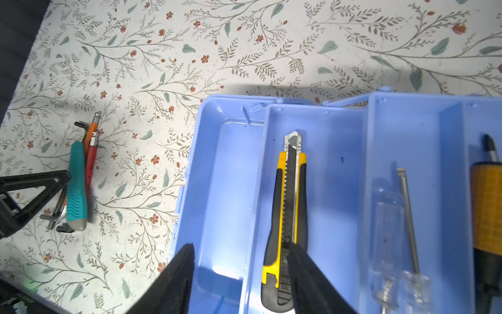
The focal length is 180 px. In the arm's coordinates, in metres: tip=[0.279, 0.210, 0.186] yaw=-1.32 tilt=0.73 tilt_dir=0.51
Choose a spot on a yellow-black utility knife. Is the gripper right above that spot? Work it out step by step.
Yellow-black utility knife: at (290, 195)
Going straight down, the gripper lands at: (259, 227)
Offset right in the image ≈ 0.032 m
Offset up in the image ≈ 0.030 m
Image right, in the arm's axes = (cos(yaw), sin(yaw)) = (cos(-1.32), sin(-1.32)) = (0.248, -0.969)
Image up, in the arm's axes = (-sin(yaw), cos(yaw)) = (0.969, 0.248)
Move = offset right · image right + offset up · image up = 0.032 · (0.248, -0.969) + 0.030 · (0.969, 0.248) = (0.037, -0.024) m
Goal = tip + move = (0.279, 0.210) + (0.037, -0.024) = (0.316, 0.186) m
Distance to move = √(0.037² + (-0.024)²) = 0.044 m
Lined up (within 0.02 m)? 0.044 ≥ 0.02, so no
